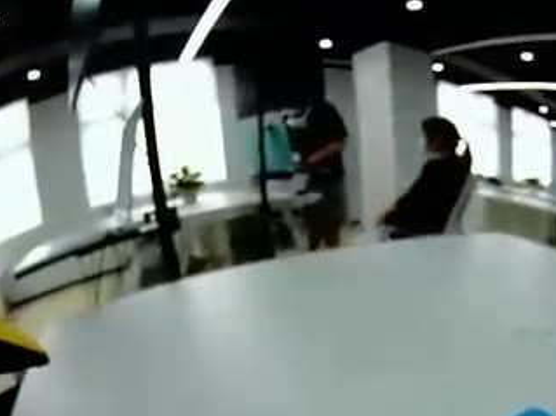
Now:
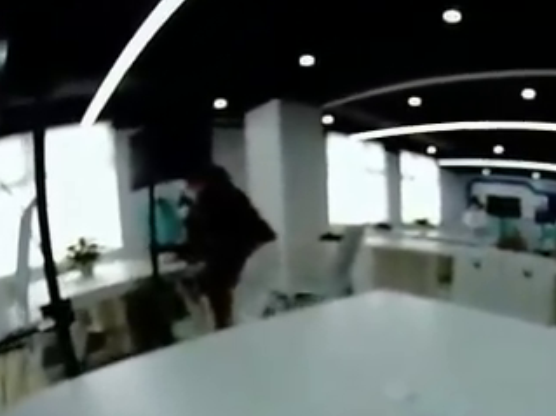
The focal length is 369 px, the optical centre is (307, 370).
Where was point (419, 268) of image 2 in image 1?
[531, 226]
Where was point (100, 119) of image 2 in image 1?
[199, 55]
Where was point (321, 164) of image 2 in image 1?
[432, 111]
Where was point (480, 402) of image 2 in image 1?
out of view
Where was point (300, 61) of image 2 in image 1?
[407, 5]
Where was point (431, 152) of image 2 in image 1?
[543, 112]
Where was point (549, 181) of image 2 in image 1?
out of view
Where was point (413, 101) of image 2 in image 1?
[526, 56]
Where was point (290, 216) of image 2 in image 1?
[400, 159]
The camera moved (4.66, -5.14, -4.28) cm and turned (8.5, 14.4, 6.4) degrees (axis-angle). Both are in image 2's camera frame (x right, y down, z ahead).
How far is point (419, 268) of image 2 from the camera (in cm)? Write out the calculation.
In image 1: (531, 226)
Lens distortion: too large to triangulate
Depth: about 341.2 cm
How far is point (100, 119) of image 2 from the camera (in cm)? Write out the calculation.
In image 1: (199, 55)
Lens distortion: too large to triangulate
Depth: about 290.3 cm
